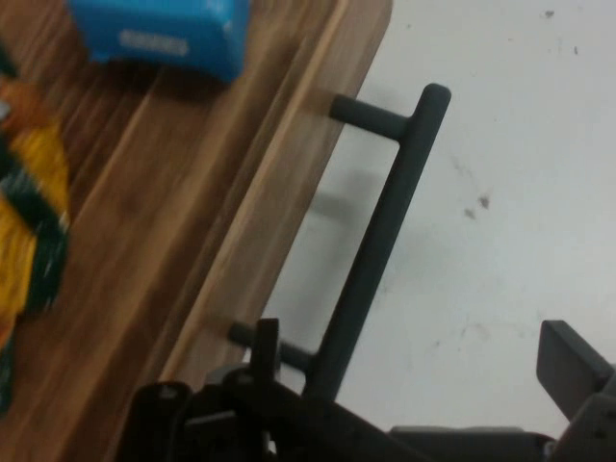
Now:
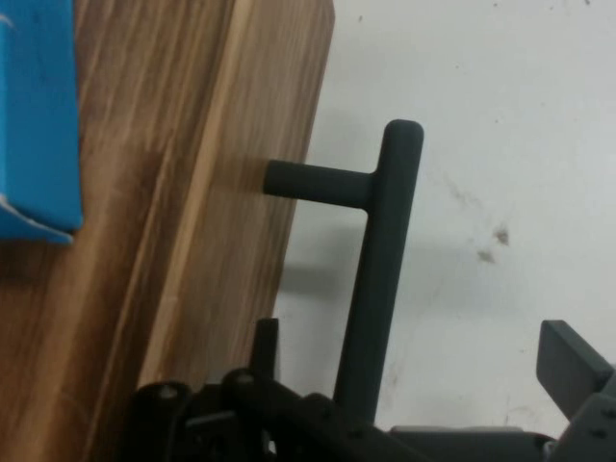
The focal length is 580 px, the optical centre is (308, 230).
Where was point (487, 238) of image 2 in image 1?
[473, 200]
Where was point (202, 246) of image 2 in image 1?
[300, 118]
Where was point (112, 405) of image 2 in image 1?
[240, 184]
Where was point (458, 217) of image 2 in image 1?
[455, 182]
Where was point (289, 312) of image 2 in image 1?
[313, 226]
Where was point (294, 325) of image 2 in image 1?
[315, 236]
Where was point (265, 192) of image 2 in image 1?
[330, 116]
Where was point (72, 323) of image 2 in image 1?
[225, 129]
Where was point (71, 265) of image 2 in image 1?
[230, 94]
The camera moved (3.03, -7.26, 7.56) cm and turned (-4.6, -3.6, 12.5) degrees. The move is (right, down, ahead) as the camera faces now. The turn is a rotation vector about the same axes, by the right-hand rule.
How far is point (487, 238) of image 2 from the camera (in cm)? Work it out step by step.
Same point in image 1: (473, 200)
Lens distortion: small
With the camera's turn undone = (473, 200) rotated by (4.6, 3.6, -12.5) degrees = (499, 112)
Shift in y = 112 − 238 = -126 px
Pixels from centre = 112 − 230 = -118 px
Depth = (focal length × move down − pixels from centre × move ahead) / shift = (580 × (-7.26) − (-118) × 7.56) / (-126) = (-4210.8 − (-892.08)) / (-126) = -3318.72 / (-126) = 26.3 cm
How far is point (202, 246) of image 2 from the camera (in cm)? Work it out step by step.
Same point in image 1: (300, 118)
Lens distortion: small
With the camera's turn undone = (300, 118) rotated by (4.6, 3.6, -12.5) degrees = (307, 70)
Shift in y = 70 − 246 = -176 px
Pixels from centre = 70 − 230 = -160 px
Depth = (focal length × move down − pixels from centre × move ahead) / shift = (580 × (-7.26) − (-160) × 7.56) / (-176) = (-4210.8 − (-1209.6)) / (-176) = -3001.2 / (-176) = 17.1 cm
